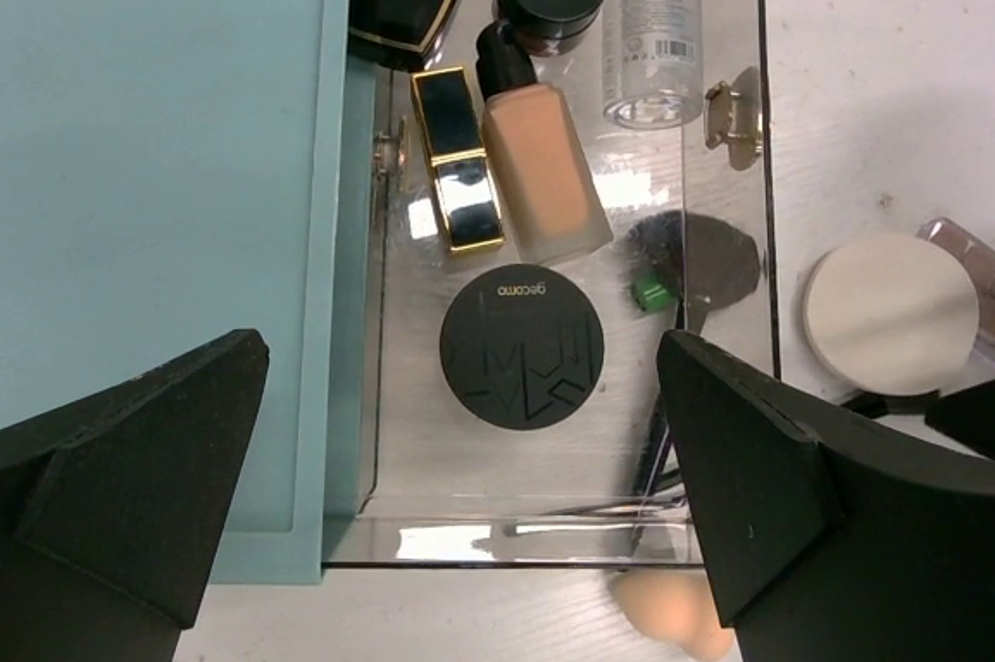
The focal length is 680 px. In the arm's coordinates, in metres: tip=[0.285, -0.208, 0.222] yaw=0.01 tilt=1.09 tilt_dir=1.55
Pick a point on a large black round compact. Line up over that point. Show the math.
Large black round compact: at (521, 338)
Spot straight below the gripper: (466, 370)
Offset right in the image ≈ 0.021 m
Offset up in the image ≈ 0.012 m
Image right, in the arm's axes = (cos(yaw), sin(yaw)) = (cos(0.01), sin(0.01)) = (1.000, 0.010)
Image up, in the arm's axes = (-sin(yaw), cos(yaw)) = (-0.010, 1.000)
Move = offset right × image right + offset up × image up = 0.021 × (1.000, 0.010) + 0.012 × (-0.010, 1.000) = (0.021, 0.012) m
New position = tip + move = (0.285, -0.208) + (0.021, 0.012) = (0.306, -0.196) m
Length of the move = √(0.021² + 0.012²) = 0.024 m
Lined up to begin with (within 0.02 m)? 0.024 ≥ 0.02, so no
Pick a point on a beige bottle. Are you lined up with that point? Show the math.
Beige bottle: at (537, 157)
Spot straight below the gripper: (466, 370)
Offset right in the image ≈ 0.027 m
Offset up in the image ≈ 0.081 m
Image right, in the arm's axes = (cos(yaw), sin(yaw)) = (cos(0.01), sin(0.01)) = (1.000, 0.010)
Image up, in the arm's axes = (-sin(yaw), cos(yaw)) = (-0.010, 1.000)
Move = offset right × image right + offset up × image up = 0.027 × (1.000, 0.010) + 0.081 × (-0.010, 1.000) = (0.026, 0.081) m
New position = tip + move = (0.285, -0.208) + (0.026, 0.081) = (0.311, -0.127) m
Length of the move = √(0.026² + 0.081²) = 0.085 m
Lined up (within 0.02 m)? 0.085 ≥ 0.02, so no
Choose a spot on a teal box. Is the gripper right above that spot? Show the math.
Teal box: at (157, 128)
Spot straight below the gripper: (466, 370)
Offset right in the image ≈ -0.097 m
Offset up in the image ≈ 0.072 m
Image right, in the arm's axes = (cos(yaw), sin(yaw)) = (cos(0.01), sin(0.01)) = (1.000, 0.010)
Image up, in the arm's axes = (-sin(yaw), cos(yaw)) = (-0.010, 1.000)
Move = offset right × image right + offset up × image up = -0.097 × (1.000, 0.010) + 0.072 × (-0.010, 1.000) = (-0.098, 0.071) m
New position = tip + move = (0.285, -0.208) + (-0.098, 0.071) = (0.187, -0.137) m
Length of the move = √((-0.098)² + 0.071²) = 0.121 m
Lined up (within 0.02 m)? 0.121 ≥ 0.02, so no
